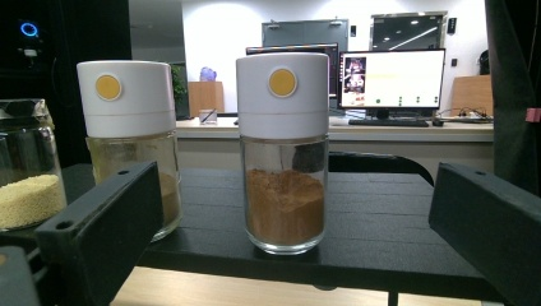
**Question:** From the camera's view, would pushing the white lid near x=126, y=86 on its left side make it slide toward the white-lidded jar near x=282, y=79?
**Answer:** yes

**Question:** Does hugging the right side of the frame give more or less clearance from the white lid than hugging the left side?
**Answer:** more

